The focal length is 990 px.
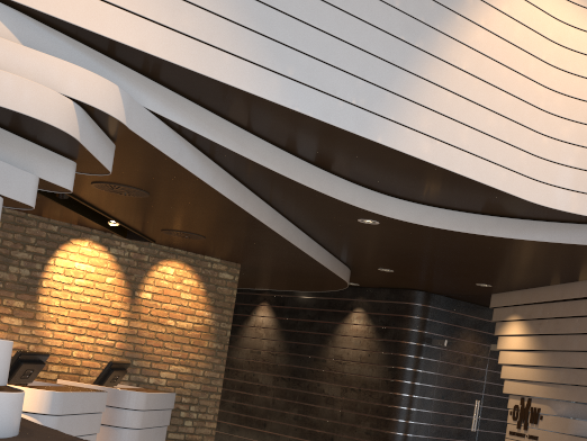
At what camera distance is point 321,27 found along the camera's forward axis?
6.36m

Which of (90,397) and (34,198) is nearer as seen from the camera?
(34,198)

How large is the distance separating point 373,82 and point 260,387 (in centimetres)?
971

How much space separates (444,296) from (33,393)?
7.73 meters

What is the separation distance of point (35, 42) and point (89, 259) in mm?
5812

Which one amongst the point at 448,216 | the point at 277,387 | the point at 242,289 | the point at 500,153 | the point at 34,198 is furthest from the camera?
the point at 242,289

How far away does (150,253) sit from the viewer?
11.4 meters

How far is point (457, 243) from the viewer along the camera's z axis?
9.16 meters

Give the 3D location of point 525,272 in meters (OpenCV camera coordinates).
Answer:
(2.44, 0.55, 10.36)

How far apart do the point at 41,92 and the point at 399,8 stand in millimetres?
2730

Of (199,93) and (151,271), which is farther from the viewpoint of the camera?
(151,271)

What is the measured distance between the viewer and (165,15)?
18.5ft

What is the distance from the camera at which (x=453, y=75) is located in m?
7.16

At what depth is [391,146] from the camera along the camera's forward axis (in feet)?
22.2

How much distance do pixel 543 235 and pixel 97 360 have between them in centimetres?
516

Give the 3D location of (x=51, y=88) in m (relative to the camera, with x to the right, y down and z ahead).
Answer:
(-1.22, -0.65, 5.19)

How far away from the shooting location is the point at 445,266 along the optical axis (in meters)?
10.8

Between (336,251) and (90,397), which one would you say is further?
(336,251)

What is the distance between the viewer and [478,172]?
7329mm

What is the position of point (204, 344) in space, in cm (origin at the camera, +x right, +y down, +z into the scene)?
(-107, 148, 1180)

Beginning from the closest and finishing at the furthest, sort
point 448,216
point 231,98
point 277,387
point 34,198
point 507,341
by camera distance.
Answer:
1. point 34,198
2. point 231,98
3. point 448,216
4. point 507,341
5. point 277,387

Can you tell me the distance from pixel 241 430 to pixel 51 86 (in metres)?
11.3

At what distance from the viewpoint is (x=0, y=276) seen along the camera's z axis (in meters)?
10.2
